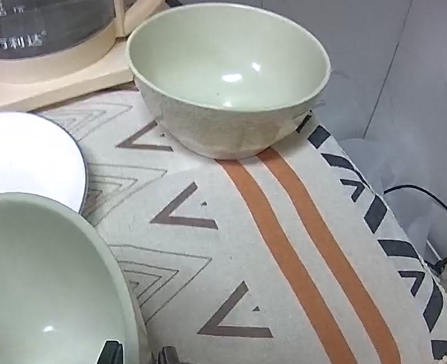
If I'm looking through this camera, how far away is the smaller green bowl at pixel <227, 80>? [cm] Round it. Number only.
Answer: 37
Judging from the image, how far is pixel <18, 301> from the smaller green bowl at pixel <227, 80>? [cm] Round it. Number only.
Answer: 26
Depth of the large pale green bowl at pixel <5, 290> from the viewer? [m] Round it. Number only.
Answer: 0.16
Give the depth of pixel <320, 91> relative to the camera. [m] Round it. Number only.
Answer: 0.28
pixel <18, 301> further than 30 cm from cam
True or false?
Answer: false
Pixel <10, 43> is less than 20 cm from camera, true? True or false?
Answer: false
